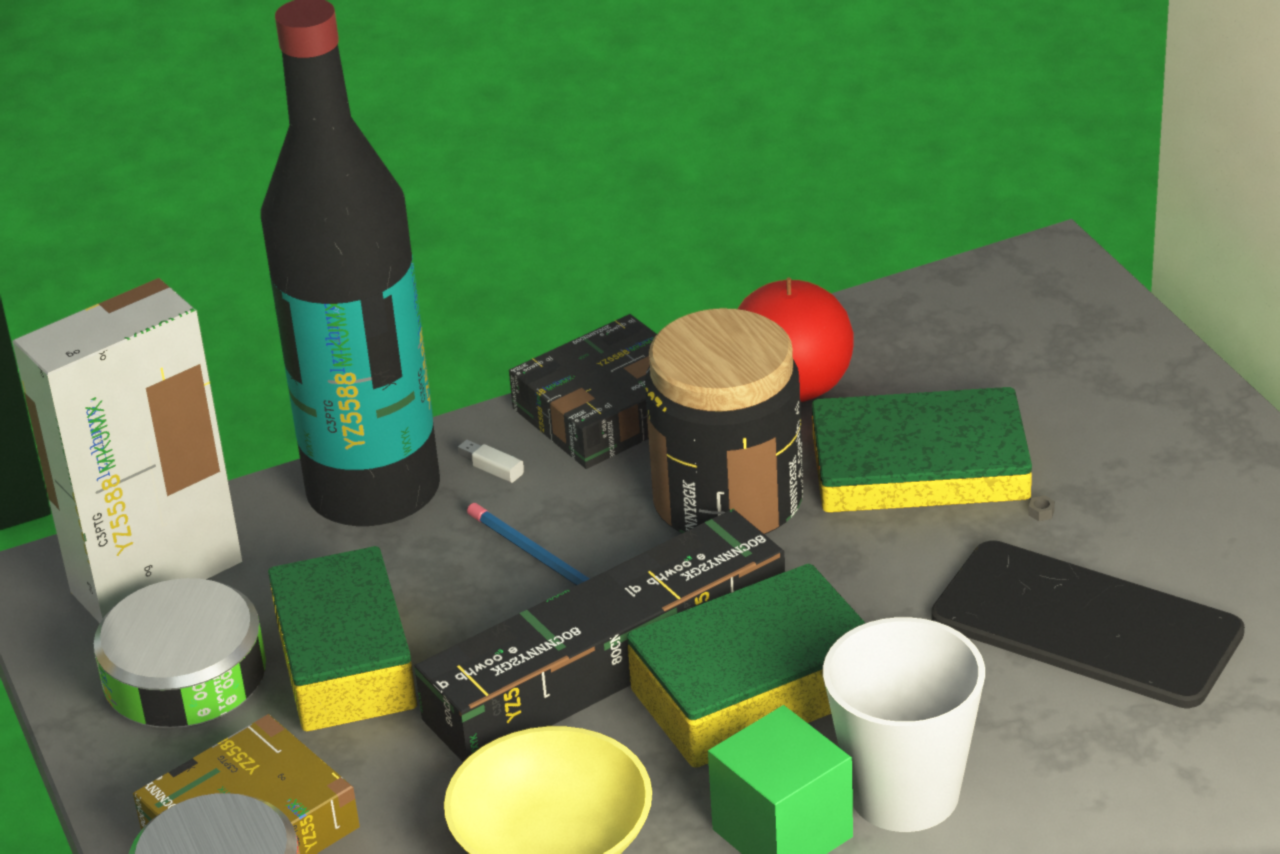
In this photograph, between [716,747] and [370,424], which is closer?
[716,747]

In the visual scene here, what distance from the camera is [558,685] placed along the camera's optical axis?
1451 millimetres

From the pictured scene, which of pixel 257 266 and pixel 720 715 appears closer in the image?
pixel 720 715

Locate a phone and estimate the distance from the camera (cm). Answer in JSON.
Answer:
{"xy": [1090, 623], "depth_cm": 148.9}

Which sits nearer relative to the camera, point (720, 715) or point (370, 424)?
point (720, 715)

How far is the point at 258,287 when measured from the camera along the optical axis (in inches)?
129.02

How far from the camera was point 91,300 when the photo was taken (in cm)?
327.6

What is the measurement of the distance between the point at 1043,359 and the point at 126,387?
1.772ft

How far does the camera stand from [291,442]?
304.3cm

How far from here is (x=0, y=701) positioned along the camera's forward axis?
2746 millimetres

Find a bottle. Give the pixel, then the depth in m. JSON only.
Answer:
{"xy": [345, 295], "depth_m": 1.506}

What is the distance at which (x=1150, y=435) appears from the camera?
1624 mm

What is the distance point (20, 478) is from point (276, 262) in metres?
1.486

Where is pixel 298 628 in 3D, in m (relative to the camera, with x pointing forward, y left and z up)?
(1.477, 0.174, -0.103)

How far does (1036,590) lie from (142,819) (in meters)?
0.473

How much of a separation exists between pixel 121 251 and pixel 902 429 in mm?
1914

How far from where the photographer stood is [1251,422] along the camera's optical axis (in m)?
1.628

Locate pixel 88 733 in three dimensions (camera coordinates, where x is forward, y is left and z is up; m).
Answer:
(1.479, 0.282, -0.156)

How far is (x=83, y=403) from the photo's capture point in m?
1.463
